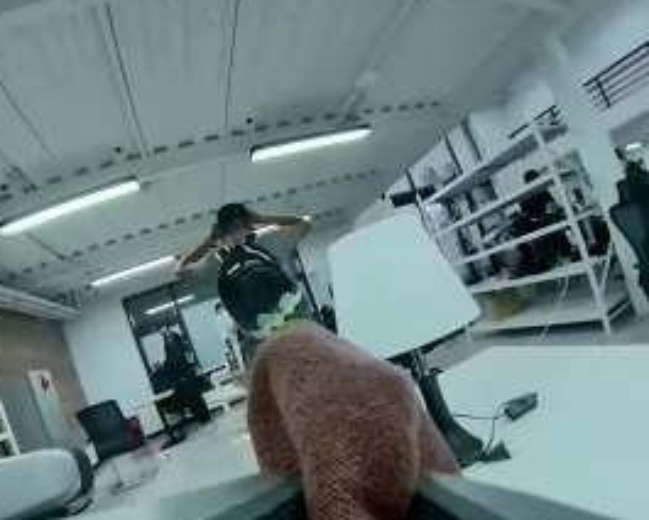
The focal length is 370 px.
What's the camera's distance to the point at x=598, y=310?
2.63 m

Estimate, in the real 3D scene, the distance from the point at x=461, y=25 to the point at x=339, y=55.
1.10 m

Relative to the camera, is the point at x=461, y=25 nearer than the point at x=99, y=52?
Nope

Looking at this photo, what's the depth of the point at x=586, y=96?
2.70 m

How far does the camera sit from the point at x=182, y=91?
2.61 m

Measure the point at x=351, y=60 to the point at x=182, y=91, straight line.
1.38 m

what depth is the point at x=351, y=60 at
2.94 m

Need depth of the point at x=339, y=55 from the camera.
2.82 m

